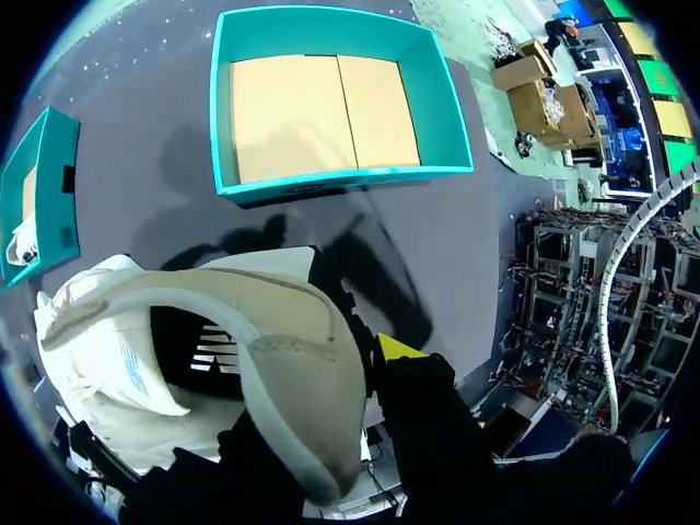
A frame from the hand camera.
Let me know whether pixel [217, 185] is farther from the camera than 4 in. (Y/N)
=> Y
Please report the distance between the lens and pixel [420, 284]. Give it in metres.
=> 0.489
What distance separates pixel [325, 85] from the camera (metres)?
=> 0.351
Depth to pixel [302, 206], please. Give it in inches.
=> 14.9
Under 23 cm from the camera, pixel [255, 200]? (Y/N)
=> N
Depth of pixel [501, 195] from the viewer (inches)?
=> 66.0
